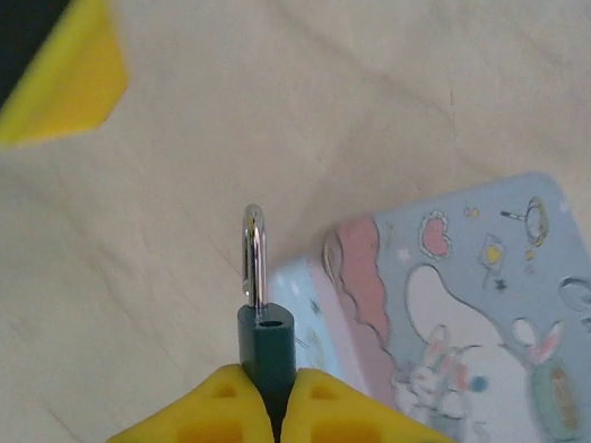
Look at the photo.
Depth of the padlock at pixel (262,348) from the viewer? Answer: Approximately 8.5 cm.
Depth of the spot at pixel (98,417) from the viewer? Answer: Approximately 18.2 cm.
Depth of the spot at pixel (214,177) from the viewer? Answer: Approximately 23.0 cm.
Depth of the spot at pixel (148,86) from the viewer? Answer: Approximately 23.0 cm.
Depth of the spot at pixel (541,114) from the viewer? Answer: Approximately 33.6 cm.
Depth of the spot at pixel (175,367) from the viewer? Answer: Approximately 19.8 cm.
